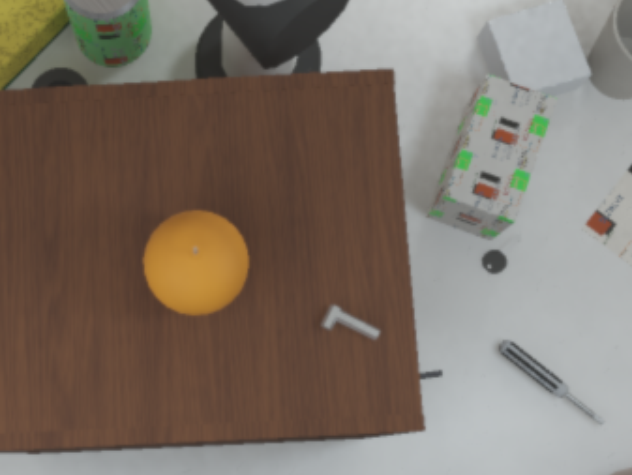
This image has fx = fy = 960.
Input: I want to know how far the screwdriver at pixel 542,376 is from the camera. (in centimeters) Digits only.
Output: 88.6
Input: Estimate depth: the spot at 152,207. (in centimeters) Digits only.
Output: 64.7
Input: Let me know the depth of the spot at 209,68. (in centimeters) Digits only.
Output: 89.6
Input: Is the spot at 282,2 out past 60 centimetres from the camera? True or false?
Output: true
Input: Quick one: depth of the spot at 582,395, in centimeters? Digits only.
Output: 90.1
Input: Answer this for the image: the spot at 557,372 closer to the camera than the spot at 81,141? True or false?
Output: false
